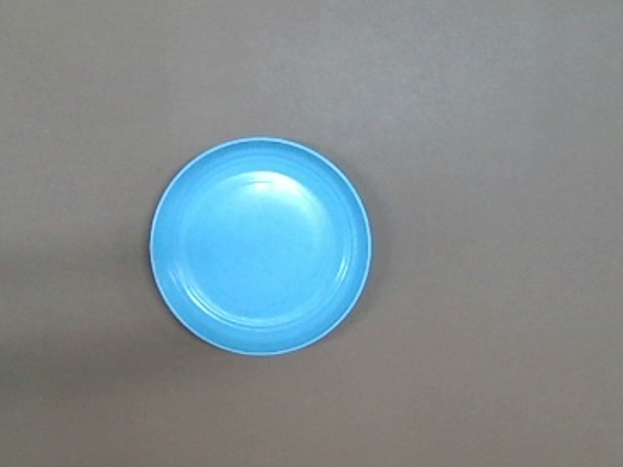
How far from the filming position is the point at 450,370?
0.641m

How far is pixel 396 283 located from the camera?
0.628 metres

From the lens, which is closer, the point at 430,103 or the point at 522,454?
the point at 430,103

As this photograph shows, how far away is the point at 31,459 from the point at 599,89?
2.104 ft

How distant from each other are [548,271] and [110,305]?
41.5 cm

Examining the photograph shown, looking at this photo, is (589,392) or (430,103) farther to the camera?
(589,392)

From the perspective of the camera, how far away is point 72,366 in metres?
0.618

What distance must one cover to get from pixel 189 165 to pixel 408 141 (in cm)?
20.0

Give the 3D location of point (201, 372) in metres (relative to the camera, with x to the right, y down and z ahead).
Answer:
(-0.105, 0.132, 0.626)

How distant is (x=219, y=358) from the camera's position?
0.625 m

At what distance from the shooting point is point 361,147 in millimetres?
611

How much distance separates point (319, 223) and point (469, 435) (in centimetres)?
25.8

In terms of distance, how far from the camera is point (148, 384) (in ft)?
2.047

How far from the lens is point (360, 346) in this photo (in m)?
0.633

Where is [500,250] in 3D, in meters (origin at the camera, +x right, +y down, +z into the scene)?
(0.178, 0.016, 0.631)

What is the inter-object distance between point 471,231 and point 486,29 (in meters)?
0.184

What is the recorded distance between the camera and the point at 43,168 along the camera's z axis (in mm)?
595

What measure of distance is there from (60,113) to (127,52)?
82 mm

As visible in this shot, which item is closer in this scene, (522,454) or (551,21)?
(551,21)

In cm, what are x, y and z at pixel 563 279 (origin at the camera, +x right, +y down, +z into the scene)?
(24.0, 4.4, 63.8)

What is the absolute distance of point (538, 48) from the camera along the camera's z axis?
2.005ft
